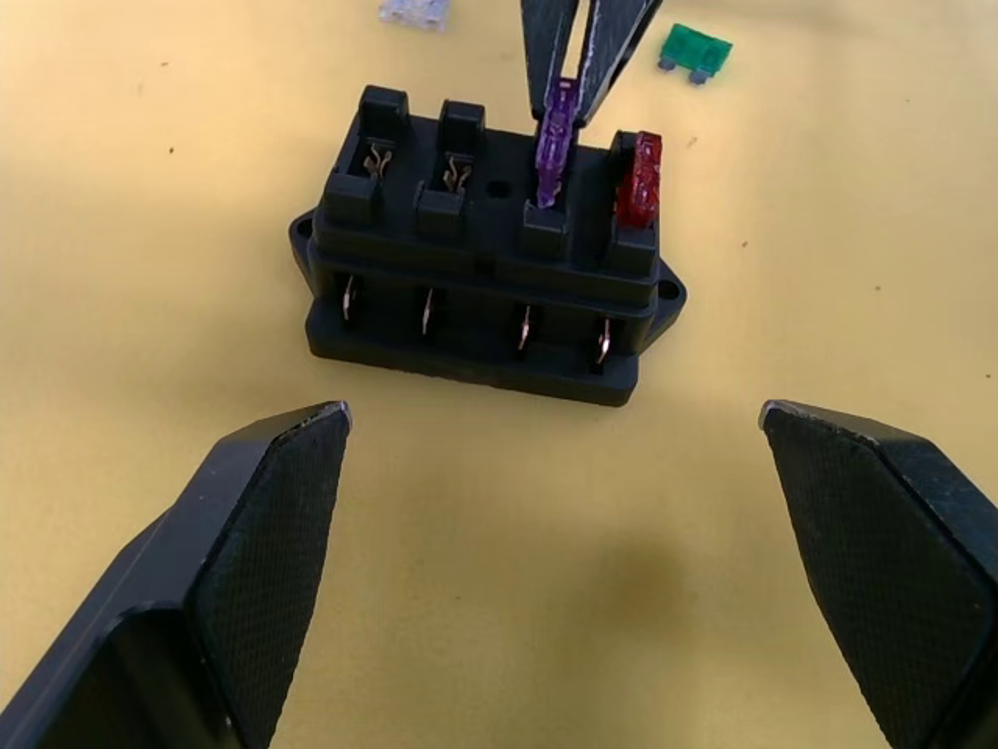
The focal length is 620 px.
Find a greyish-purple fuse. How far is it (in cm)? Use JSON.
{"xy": [555, 144], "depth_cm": 11.0}
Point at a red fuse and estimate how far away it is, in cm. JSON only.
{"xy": [640, 180], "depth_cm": 11.1}
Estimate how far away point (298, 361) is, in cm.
13.0
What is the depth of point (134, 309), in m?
0.132
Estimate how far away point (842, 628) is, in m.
0.079
